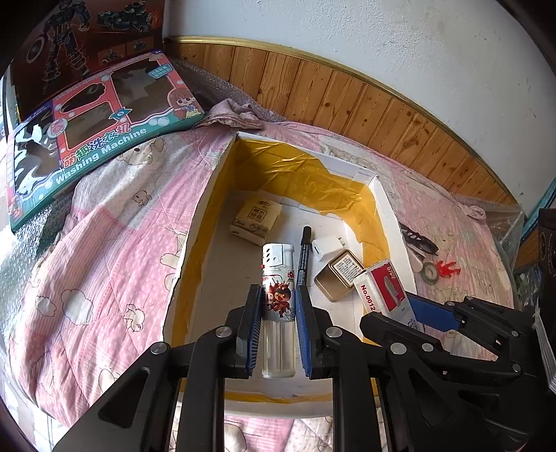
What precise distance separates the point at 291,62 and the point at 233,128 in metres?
0.251

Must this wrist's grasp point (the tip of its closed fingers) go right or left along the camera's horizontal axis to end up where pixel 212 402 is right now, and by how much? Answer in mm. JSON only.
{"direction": "left", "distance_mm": 19}

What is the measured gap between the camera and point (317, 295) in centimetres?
29.3

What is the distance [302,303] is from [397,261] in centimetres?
17.6

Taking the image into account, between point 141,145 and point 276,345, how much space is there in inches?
15.62

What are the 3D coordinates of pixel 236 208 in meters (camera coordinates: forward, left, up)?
(0.336, 0.067, 0.044)

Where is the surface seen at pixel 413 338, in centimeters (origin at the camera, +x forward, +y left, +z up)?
(8.9, -7.3, -5.5)

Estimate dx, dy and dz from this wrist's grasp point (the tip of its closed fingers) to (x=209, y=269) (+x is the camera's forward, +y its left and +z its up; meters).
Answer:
(0.143, 0.091, -0.010)

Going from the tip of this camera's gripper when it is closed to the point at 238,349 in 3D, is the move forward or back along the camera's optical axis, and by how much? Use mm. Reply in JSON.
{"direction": "back", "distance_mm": 57}

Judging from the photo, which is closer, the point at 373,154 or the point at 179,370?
the point at 179,370

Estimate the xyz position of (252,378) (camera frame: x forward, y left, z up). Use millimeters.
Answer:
(208, 29, -166)

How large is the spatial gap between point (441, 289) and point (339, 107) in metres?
0.545

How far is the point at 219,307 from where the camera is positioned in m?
0.249

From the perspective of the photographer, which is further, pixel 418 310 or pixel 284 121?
pixel 284 121

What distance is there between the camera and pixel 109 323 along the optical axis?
19.0 cm

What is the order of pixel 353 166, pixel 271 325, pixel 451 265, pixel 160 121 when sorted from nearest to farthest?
pixel 271 325 < pixel 353 166 < pixel 160 121 < pixel 451 265

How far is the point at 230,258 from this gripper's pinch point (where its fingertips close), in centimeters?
17.4

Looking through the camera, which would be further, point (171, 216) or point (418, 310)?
point (171, 216)

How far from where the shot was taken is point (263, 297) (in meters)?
0.121

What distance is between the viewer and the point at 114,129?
0.286m

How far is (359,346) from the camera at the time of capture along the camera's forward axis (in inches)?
2.73

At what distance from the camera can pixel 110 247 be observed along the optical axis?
24.6 cm

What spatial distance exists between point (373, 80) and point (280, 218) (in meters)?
0.486

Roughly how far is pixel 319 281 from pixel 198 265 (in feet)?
0.537

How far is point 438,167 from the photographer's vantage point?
58.2cm

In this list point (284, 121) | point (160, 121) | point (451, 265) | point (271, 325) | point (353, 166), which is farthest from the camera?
point (284, 121)

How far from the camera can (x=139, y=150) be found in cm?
31.1
